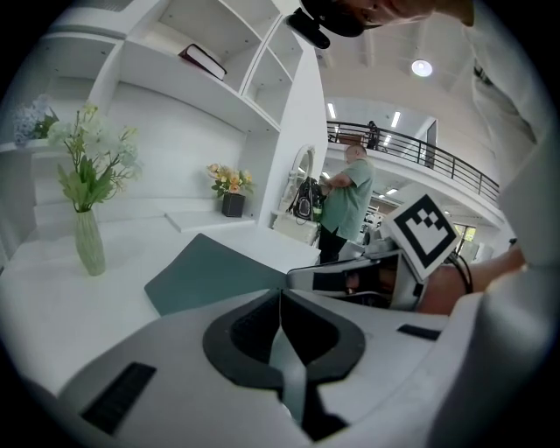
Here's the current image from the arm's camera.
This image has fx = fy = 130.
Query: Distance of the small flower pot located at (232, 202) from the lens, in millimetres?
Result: The camera is separated from the small flower pot located at (232, 202) by 660 mm.
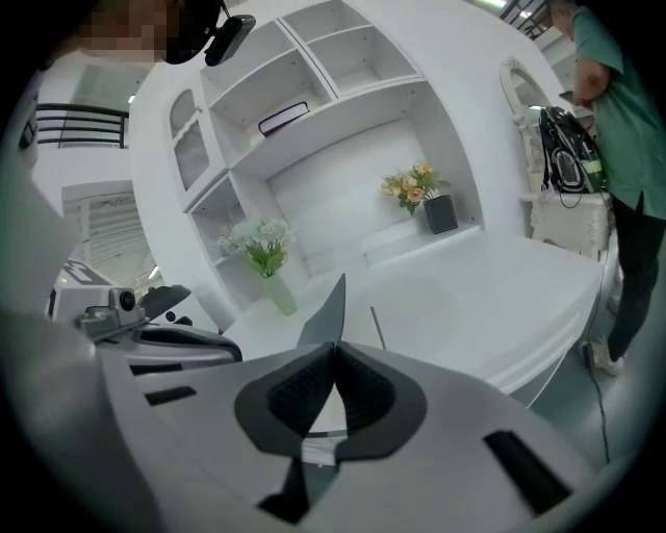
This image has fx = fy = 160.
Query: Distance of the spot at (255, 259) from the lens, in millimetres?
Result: The camera is separated from the spot at (255, 259) by 378 mm.
